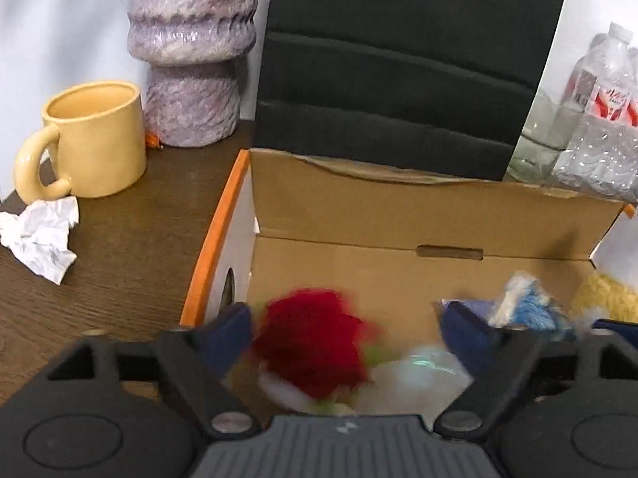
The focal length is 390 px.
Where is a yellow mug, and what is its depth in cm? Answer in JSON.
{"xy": [92, 139], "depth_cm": 26.5}
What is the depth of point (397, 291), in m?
0.271
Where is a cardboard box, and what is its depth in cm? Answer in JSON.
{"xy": [397, 240], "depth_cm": 30.2}
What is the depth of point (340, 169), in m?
0.262
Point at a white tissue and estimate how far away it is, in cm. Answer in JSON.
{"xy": [34, 235], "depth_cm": 22.4}
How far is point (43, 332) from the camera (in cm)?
18.4
